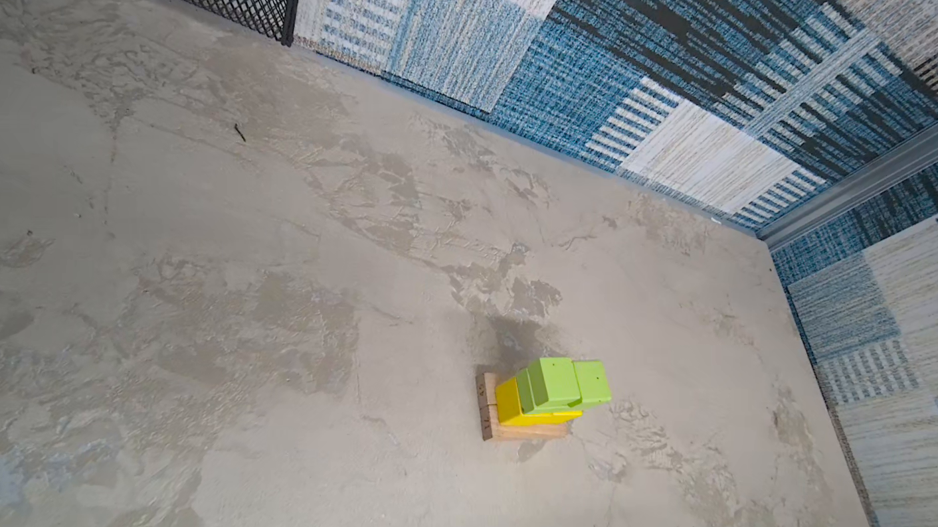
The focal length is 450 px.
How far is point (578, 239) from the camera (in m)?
0.510
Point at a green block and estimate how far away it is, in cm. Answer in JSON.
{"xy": [553, 379], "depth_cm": 31.2}
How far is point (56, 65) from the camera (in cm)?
30.6
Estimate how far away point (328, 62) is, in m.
0.432
